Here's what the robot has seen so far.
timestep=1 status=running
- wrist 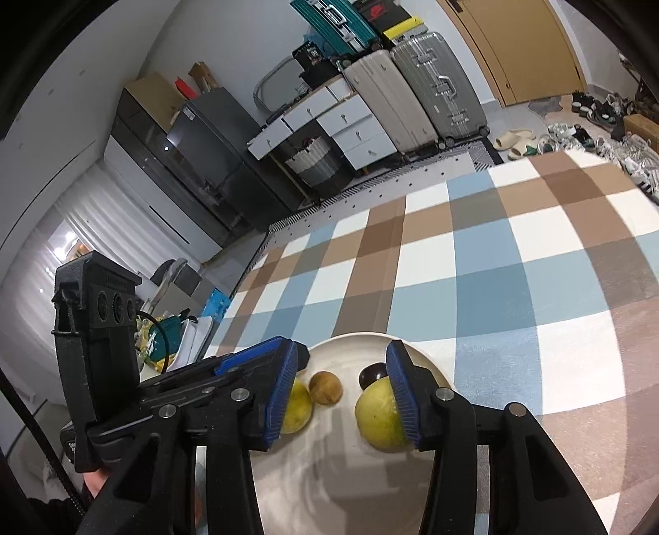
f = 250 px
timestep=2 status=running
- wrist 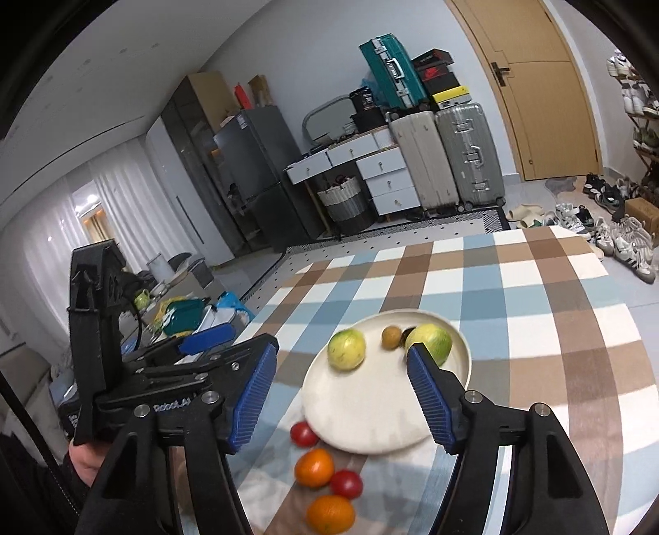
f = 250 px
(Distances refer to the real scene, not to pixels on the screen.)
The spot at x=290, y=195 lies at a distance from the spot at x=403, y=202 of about 39.4 inches.
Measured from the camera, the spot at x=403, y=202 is 70.7 inches away.
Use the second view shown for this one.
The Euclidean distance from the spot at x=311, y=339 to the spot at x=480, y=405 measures 14.1 inches.
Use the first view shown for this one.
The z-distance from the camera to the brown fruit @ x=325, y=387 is 7.5 inches.
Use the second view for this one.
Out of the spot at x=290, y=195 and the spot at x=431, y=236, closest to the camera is the spot at x=431, y=236.
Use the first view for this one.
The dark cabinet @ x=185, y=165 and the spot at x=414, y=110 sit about 86.2 inches from each other.
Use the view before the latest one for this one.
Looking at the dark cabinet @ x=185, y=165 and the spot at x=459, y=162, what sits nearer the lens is the spot at x=459, y=162.
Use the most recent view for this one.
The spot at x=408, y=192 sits 68.2 inches from the camera.
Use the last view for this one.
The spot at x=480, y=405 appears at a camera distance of 2.8 inches.
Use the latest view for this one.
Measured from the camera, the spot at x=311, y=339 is 16.1 inches away.
